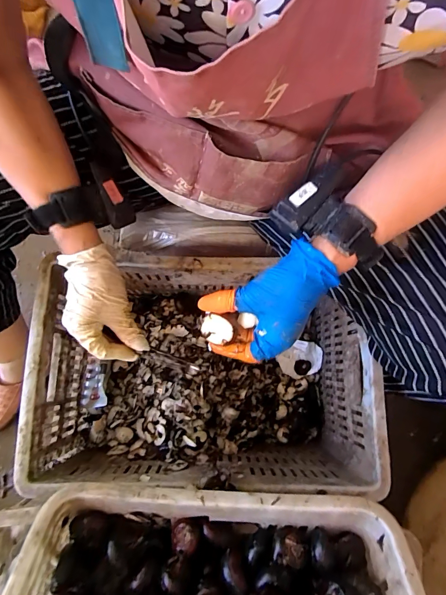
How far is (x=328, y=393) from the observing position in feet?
2.06

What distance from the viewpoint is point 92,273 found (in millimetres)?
356

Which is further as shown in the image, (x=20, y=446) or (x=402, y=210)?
(x=20, y=446)

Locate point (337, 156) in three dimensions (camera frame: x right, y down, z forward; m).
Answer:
(0.110, -0.135, 0.334)

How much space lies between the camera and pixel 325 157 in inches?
13.26

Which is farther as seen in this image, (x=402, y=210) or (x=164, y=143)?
(x=164, y=143)

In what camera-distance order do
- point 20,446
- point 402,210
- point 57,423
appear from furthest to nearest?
point 57,423 > point 20,446 > point 402,210

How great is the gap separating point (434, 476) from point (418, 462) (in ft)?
0.14

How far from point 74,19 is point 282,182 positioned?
20.4 centimetres

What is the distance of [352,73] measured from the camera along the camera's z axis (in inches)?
8.62

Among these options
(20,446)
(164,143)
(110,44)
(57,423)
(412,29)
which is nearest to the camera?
(412,29)

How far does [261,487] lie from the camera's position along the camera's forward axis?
16.99 inches

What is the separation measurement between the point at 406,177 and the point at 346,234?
2.52 inches

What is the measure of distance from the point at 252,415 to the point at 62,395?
32.1 cm

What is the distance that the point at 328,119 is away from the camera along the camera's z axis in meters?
0.31

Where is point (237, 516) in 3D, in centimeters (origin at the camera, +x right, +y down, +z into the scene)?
(1.5, 22.2, 35.3)

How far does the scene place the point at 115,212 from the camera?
0.38 m

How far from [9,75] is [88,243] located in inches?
5.90

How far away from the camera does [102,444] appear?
0.59 m

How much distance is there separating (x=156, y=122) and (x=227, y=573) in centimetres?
43.0

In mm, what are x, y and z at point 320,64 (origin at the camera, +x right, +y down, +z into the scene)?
(59, -141, 211)

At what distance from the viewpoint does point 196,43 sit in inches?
8.74

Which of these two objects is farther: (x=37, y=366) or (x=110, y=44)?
(x=37, y=366)
